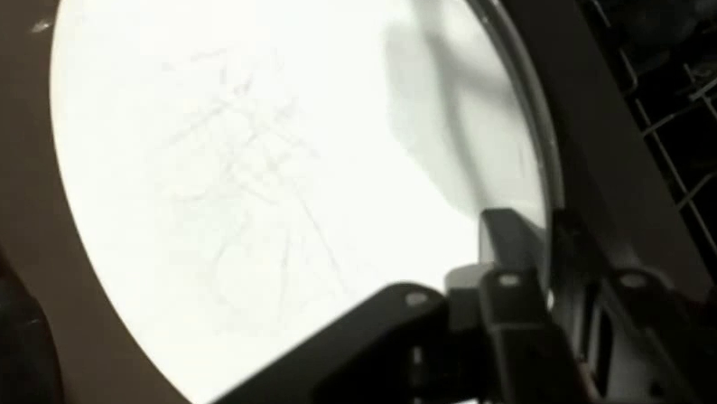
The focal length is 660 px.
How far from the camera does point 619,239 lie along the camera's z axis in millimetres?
183

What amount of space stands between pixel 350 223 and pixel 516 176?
2.61 inches

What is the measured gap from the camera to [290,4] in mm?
200

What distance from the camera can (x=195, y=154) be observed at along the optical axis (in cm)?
24.8

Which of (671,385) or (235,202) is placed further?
(235,202)

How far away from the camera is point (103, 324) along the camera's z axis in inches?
18.08

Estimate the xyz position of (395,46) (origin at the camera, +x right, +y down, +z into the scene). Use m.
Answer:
(0.010, -0.042, 0.180)

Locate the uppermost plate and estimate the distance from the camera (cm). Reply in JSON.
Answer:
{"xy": [244, 166], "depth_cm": 23.8}

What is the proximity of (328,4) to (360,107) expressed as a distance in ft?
0.100

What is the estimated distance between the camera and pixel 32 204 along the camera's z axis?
1.547 ft

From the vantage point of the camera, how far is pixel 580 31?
0.204 meters

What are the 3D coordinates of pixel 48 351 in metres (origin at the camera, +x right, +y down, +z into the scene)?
(-0.232, 0.112, 0.524)

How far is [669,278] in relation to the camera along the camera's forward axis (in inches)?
7.48

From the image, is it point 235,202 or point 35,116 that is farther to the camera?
point 35,116

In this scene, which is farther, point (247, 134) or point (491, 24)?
point (247, 134)

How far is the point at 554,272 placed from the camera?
0.158 m

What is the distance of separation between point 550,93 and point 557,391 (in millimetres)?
115

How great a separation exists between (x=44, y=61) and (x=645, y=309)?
1.227 ft
